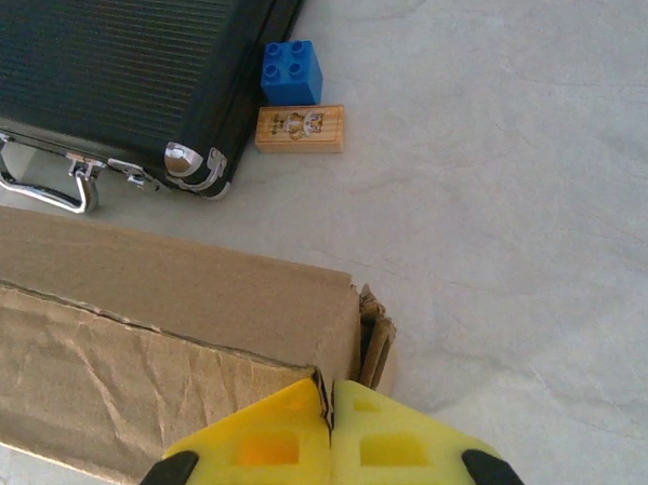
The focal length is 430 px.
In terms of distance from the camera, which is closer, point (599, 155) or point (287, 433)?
point (287, 433)

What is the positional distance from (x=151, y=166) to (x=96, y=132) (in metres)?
0.041

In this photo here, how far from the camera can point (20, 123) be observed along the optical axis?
27.6cm

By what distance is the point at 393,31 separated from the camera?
31.0cm

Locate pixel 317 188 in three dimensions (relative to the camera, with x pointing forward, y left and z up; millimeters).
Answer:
(290, 4, 37)

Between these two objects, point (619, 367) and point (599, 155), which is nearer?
point (619, 367)

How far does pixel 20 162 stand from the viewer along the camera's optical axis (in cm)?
35.0

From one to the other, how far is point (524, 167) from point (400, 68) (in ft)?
0.362

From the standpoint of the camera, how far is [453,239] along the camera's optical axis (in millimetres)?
263

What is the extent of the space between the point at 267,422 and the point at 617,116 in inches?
11.45

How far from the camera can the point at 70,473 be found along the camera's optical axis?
0.273m

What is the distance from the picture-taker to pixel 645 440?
217 millimetres

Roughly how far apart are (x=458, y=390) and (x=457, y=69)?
211 millimetres

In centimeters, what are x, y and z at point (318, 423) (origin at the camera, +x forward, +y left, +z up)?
(7.2, 0.1, -3.1)

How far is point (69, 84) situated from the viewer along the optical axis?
271 millimetres

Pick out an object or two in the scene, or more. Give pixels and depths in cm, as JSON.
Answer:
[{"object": "blue brick", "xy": [290, 71], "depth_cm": 26.7}, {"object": "small wooden block", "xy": [299, 130], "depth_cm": 28.8}]

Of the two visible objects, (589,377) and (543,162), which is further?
(543,162)

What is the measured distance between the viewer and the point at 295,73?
0.266m
